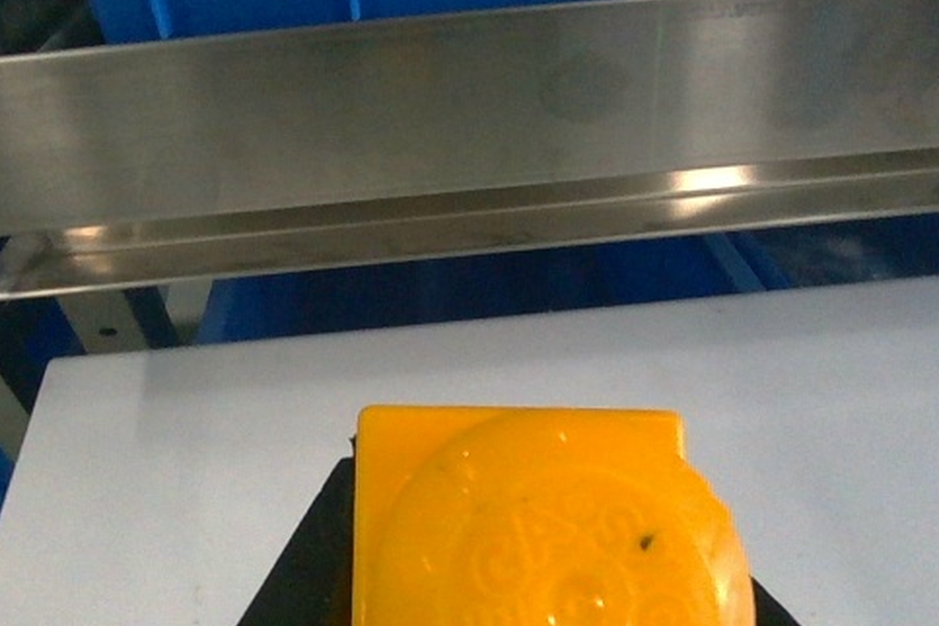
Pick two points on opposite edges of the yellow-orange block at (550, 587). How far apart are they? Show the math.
True size ≈ 3.3 cm
Endpoints: (356, 587), (751, 587)
Apparent size = 751 - 356 = 395 px
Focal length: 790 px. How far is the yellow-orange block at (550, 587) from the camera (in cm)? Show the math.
Depth = focal length * true size / apparent size = 790 * 3.3 / 395 = 6.6 cm
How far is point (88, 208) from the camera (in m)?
0.303
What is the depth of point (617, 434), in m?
0.070
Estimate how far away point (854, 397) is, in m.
0.363
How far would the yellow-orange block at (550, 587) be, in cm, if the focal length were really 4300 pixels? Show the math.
Depth = focal length * true size / apparent size = 4300 * 3.3 / 395 = 35.9 cm
